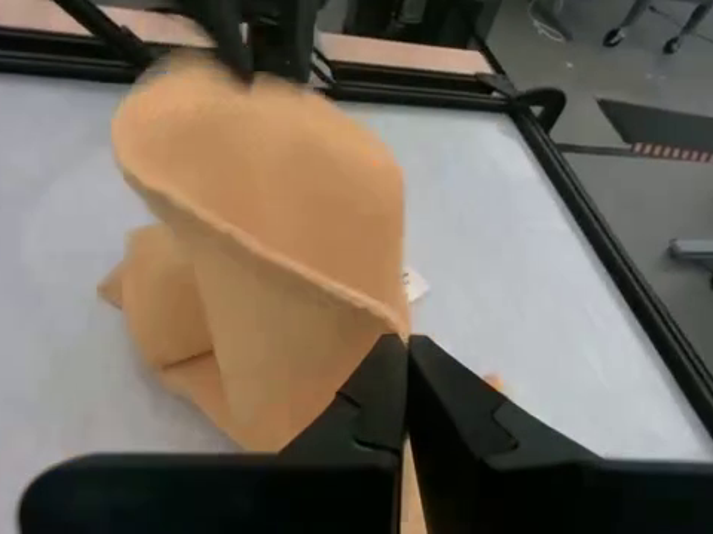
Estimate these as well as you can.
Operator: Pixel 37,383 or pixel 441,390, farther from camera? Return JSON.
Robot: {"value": "pixel 37,383"}
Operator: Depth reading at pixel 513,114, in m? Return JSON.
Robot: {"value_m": 0.719}
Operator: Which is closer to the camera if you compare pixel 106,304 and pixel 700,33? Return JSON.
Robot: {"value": "pixel 106,304"}
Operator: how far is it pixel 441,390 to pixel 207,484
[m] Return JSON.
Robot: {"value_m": 0.048}
